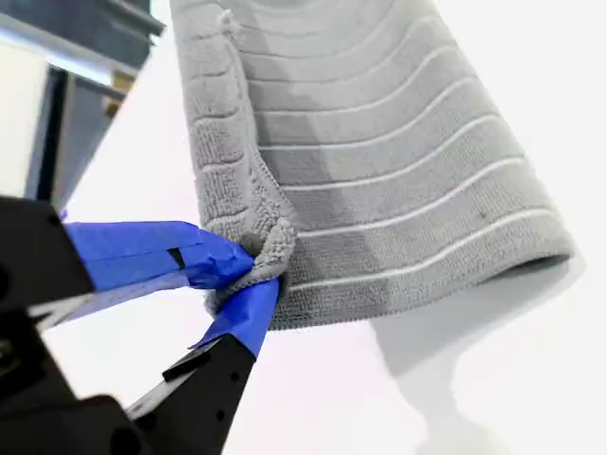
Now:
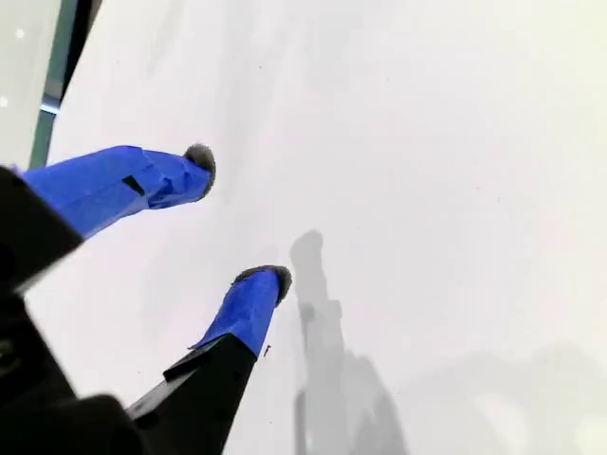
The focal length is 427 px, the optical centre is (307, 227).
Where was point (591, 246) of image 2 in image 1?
out of view
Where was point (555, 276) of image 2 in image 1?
out of view
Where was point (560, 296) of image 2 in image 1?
out of view
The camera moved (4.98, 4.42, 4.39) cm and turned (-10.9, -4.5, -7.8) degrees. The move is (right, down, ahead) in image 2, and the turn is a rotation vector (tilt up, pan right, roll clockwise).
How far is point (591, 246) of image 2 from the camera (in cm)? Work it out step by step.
Match in image 1: out of view, so can't triangulate
Depth by eye ≈ 9.7 cm
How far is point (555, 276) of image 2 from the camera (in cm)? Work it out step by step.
Match in image 1: out of view, so can't triangulate
Depth by eye ≈ 10.2 cm
